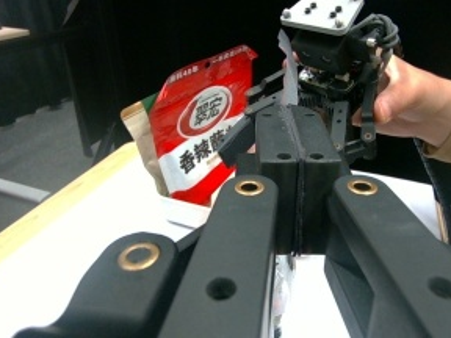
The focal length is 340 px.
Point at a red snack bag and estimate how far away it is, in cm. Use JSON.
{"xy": [199, 107], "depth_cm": 40.3}
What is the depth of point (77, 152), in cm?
192.8
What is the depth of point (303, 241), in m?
0.093
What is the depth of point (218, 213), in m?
0.069
